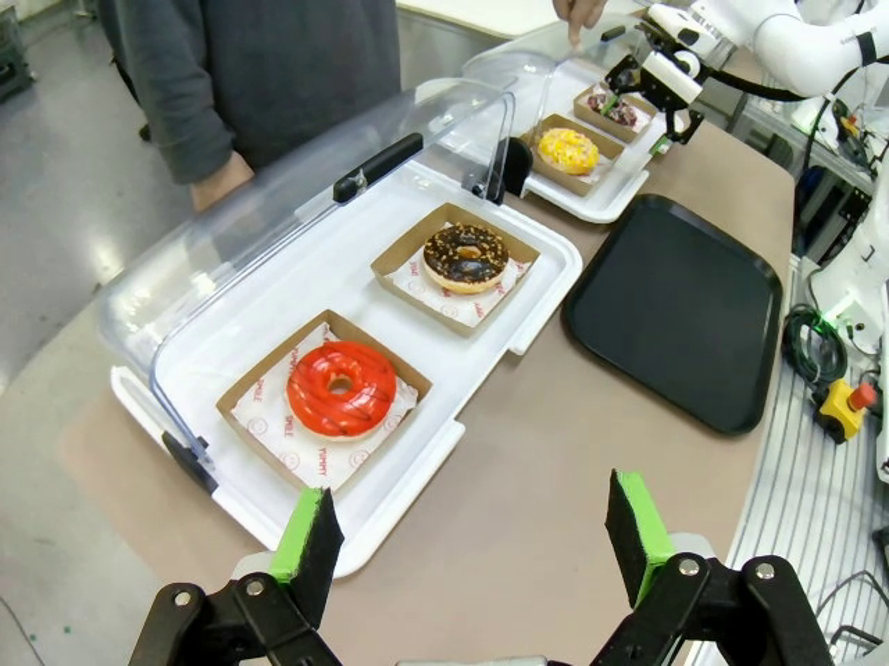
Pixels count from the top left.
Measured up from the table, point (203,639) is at 312 millimeters.
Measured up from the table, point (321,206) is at 193 millimeters.
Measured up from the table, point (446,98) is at 195 millimeters.
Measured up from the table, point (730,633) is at 322 millimeters.
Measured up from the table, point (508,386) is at 0 millimeters.
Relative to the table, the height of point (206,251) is 181 millimeters.
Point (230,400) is 21 millimeters above the table.
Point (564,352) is 0 millimeters above the table.
